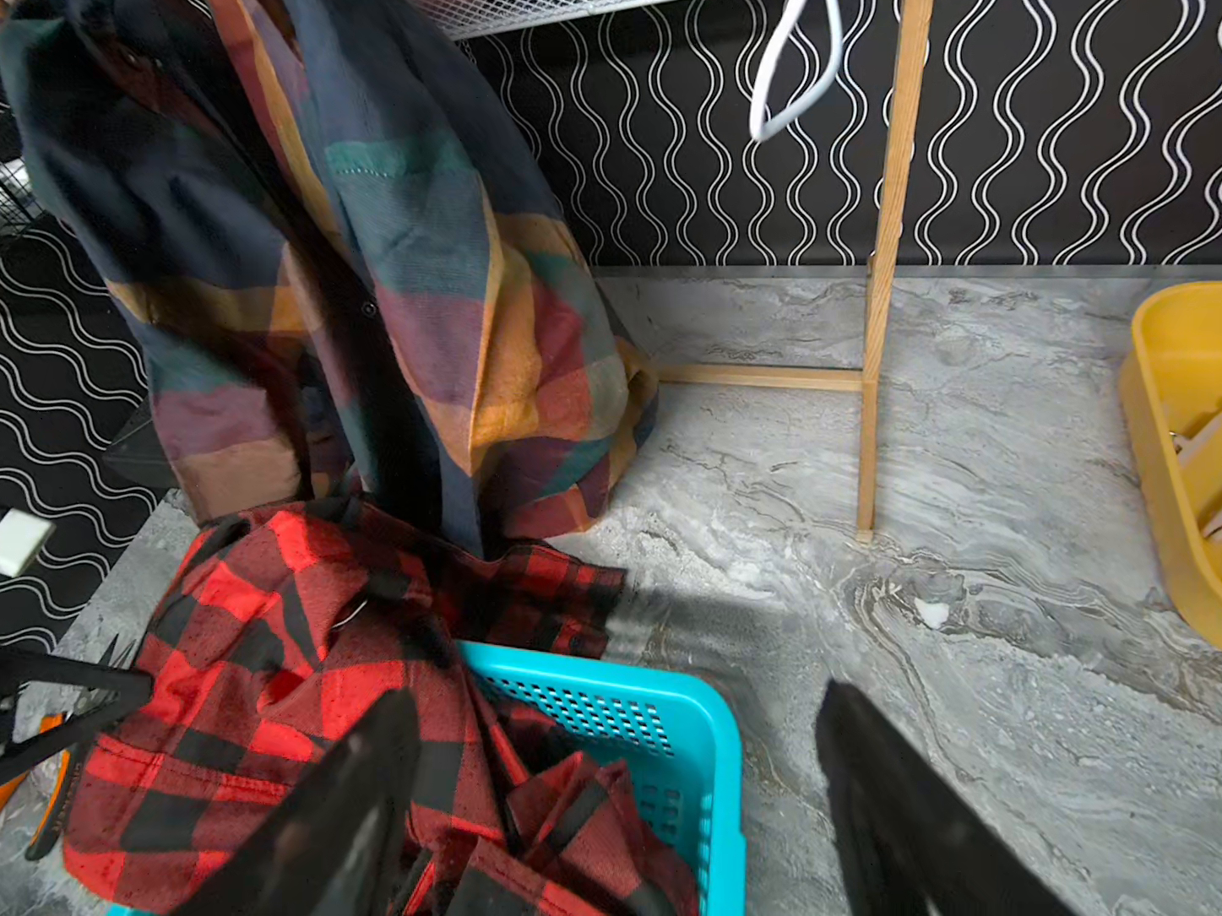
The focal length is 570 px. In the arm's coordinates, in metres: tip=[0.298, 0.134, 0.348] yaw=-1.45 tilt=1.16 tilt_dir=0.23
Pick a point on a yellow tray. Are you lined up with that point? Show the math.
Yellow tray: at (1206, 605)
Where the gripper would land if lowered vertically: (762, 852)
Error right in the image ~ 0.267 m
Error up in the image ~ 0.102 m
Image right, in the arm's axes = (cos(yaw), sin(yaw)) = (cos(-1.45), sin(-1.45)) = (0.121, -0.993)
Image up, in the arm's axes = (-sin(yaw), cos(yaw)) = (0.993, 0.121)
Move = error right * image right + error up * image up = 0.267 * (0.121, -0.993) + 0.102 * (0.993, 0.121) = (0.134, -0.253) m
Goal = tip + move = (0.298, 0.134) + (0.134, -0.253) = (0.432, -0.119) m
Length of the move = sqrt(0.134**2 + (-0.253)**2) = 0.286 m
Lined up (within 0.02 m)? 0.286 >= 0.02, so no
